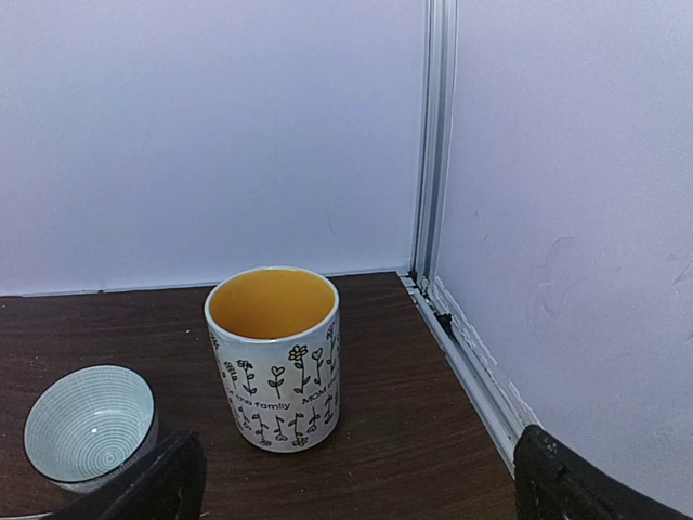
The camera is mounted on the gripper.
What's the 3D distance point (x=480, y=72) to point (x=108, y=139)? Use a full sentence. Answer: Measured point to point, point (x=480, y=72) and point (x=108, y=139) are 45.7 cm apart.
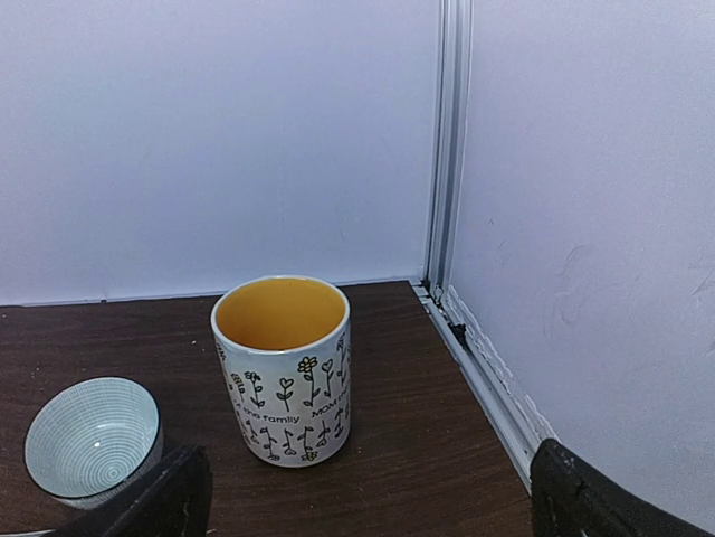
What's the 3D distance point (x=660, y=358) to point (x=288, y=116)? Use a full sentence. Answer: Measured point to point, point (x=660, y=358) and point (x=288, y=116) are 43.5 cm apart.
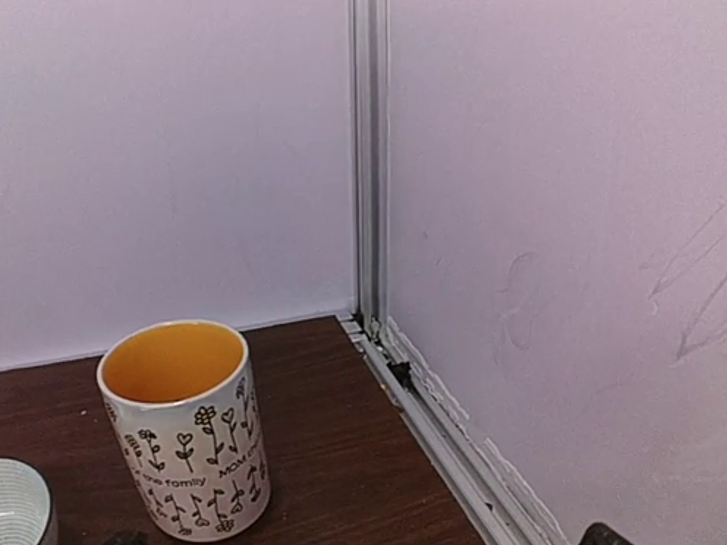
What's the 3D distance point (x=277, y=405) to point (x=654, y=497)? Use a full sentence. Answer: Measured point to point, point (x=277, y=405) and point (x=654, y=497) are 29.9 cm apart.
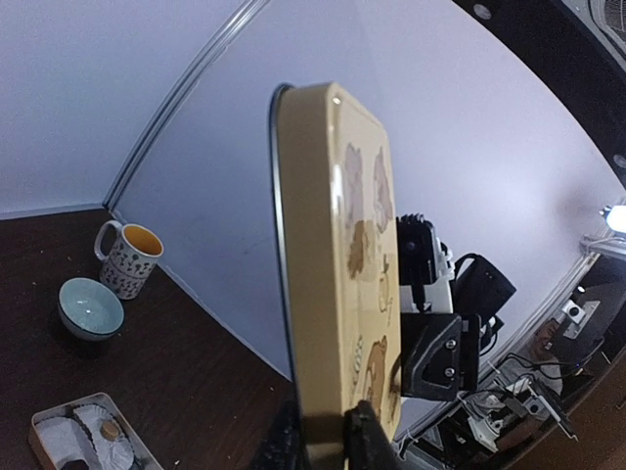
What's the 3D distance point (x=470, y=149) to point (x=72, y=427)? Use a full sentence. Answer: Measured point to point, point (x=470, y=149) and point (x=72, y=427) are 84.9 cm apart.
